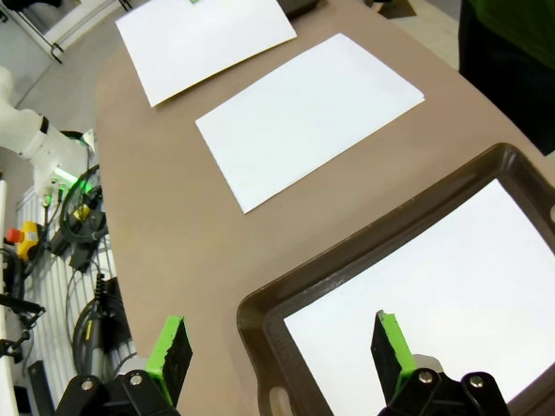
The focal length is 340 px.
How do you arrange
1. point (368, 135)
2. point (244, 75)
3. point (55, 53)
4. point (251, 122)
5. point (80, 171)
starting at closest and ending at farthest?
point (368, 135) → point (251, 122) → point (244, 75) → point (80, 171) → point (55, 53)

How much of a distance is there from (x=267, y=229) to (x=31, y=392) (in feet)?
2.562

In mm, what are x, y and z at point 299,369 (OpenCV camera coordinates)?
(23, 171, 331)

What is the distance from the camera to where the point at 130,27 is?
1.817 feet

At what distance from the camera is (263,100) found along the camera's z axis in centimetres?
51.7

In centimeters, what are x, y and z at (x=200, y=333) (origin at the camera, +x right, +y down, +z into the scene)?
(-9.5, 15.4, 38.9)

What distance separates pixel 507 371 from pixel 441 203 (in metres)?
0.201

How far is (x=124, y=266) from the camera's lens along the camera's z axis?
47.2cm

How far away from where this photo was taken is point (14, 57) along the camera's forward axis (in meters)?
3.037

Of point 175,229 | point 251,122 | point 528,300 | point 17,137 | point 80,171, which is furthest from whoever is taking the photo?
point 80,171

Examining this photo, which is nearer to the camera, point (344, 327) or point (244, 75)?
point (344, 327)

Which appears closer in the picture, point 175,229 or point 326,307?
point 326,307

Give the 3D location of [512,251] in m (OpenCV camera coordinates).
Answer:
(0.257, 0.045, 0.306)

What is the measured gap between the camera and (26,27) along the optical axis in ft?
9.476

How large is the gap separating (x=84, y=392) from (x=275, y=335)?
0.966 ft

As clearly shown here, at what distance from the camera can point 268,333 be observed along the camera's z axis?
35.6 cm

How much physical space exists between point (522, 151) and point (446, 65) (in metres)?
0.181

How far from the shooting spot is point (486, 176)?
1.135 feet

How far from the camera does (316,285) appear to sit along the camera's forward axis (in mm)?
363

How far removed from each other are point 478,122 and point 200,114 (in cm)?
43.4

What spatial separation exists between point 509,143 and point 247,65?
0.444 meters

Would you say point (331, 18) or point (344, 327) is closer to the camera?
point (344, 327)

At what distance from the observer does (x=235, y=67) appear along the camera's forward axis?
0.578 meters
